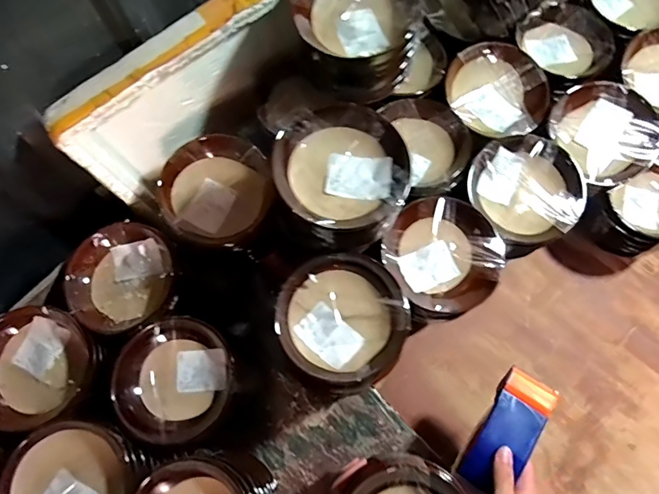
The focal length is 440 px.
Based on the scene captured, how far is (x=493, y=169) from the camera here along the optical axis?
0.560 meters

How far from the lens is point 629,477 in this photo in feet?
2.124

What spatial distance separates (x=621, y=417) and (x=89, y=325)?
0.782 meters

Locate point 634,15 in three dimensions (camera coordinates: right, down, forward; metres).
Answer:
(0.482, -0.366, 0.689)

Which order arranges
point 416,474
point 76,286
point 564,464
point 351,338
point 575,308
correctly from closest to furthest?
point 416,474, point 351,338, point 76,286, point 564,464, point 575,308

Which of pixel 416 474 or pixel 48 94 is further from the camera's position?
pixel 48 94

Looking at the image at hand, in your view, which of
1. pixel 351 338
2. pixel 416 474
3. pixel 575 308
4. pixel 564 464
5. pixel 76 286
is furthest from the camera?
pixel 575 308

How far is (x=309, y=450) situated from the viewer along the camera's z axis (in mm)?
654

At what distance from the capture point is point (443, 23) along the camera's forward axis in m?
0.659

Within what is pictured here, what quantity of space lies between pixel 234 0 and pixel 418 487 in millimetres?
559

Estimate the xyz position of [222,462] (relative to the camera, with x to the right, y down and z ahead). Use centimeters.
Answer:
(-11.7, 23.6, 47.9)

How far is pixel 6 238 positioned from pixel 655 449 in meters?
1.009

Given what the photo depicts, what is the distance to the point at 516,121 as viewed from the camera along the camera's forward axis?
0.606m

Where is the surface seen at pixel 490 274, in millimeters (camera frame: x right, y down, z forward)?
(192, 33, 522)

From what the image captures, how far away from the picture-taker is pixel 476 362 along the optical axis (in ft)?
2.309

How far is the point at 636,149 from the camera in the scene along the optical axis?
1.861ft

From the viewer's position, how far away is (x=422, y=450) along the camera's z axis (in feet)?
2.117

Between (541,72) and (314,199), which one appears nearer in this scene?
(314,199)

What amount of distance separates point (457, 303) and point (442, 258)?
58 millimetres

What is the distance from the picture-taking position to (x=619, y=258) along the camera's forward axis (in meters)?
0.753

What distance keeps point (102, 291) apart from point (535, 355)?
0.665 m

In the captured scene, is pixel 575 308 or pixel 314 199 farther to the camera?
pixel 575 308

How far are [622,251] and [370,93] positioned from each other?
49.5 centimetres
